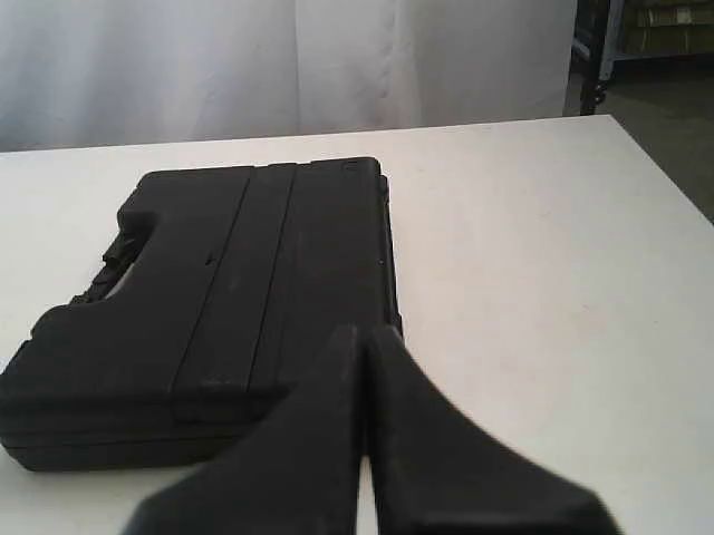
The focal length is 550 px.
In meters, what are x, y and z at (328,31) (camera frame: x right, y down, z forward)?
(-0.035, -0.272, 0.706)

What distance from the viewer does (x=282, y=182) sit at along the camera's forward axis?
459 mm

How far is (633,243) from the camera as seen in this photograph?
0.444 meters

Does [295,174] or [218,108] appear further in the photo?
[218,108]

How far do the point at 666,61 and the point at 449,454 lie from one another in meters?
3.138

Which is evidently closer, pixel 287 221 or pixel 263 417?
pixel 263 417

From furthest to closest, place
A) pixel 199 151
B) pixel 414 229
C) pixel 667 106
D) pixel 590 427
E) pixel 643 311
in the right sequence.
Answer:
pixel 667 106, pixel 199 151, pixel 414 229, pixel 643 311, pixel 590 427

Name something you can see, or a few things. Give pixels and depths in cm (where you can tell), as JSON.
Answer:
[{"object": "stand", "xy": [608, 46]}, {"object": "case", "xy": [213, 302], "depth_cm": 33.5}]

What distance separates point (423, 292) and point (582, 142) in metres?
0.307

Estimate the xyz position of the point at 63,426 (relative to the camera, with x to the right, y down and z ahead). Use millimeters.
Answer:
(-149, 93, 283)

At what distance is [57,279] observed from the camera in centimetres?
46.5

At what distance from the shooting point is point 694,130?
2096 mm

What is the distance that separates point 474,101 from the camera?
0.760 m

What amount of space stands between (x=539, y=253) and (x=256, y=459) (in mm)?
410

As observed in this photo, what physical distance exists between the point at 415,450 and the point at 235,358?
0.239 m

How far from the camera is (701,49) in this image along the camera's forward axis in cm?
252.2

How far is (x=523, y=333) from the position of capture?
371 mm

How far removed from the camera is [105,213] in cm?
55.2
